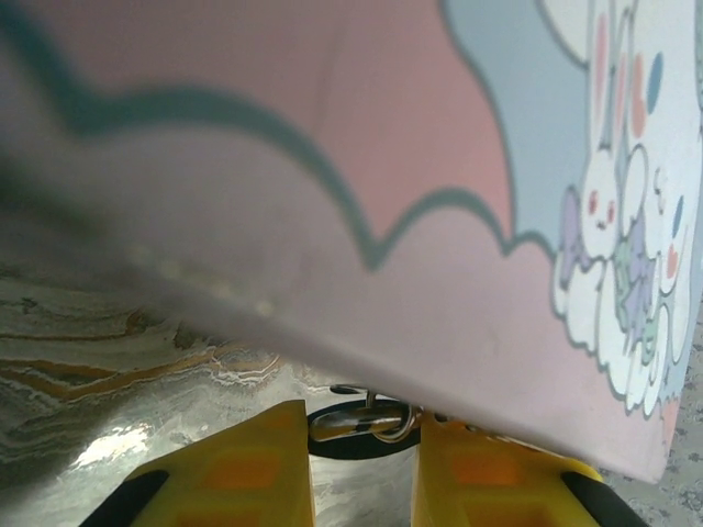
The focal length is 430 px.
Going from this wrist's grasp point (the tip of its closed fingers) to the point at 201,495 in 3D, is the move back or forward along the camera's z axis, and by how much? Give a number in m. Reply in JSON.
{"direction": "back", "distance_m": 0.035}

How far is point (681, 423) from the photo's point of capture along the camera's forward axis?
1.869 ft

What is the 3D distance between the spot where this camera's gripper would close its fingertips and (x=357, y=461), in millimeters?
88

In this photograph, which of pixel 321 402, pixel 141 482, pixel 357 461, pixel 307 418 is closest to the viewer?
pixel 141 482

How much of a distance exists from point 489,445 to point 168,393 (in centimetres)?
7.1

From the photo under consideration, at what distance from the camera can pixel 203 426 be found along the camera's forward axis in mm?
108

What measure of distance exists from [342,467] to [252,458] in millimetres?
103

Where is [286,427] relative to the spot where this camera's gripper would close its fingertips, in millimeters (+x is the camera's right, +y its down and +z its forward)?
(-14, -6, -16)

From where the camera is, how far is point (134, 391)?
92 millimetres

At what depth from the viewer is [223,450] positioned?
0.230 ft

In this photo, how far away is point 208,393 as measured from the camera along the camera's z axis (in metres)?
0.108

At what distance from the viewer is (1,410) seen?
0.074m

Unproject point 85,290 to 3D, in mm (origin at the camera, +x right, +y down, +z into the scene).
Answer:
(-52, 5, 81)

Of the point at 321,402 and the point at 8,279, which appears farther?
the point at 321,402

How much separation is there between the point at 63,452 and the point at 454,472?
0.244 feet

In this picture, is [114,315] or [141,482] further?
[114,315]

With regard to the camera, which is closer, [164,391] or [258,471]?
[258,471]

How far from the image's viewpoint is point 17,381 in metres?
0.075

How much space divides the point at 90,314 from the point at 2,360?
0.015 meters

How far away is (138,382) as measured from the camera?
0.304 ft

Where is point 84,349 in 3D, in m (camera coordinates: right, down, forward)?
(-0.053, 0.017, 0.083)

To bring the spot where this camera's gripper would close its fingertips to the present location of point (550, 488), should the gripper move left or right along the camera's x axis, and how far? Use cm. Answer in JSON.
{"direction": "right", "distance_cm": 2.5}

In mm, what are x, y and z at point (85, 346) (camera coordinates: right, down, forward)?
(-53, 16, 83)

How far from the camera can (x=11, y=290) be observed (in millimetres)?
72

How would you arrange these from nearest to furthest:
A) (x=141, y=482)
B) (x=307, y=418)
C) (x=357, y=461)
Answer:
(x=141, y=482) < (x=307, y=418) < (x=357, y=461)
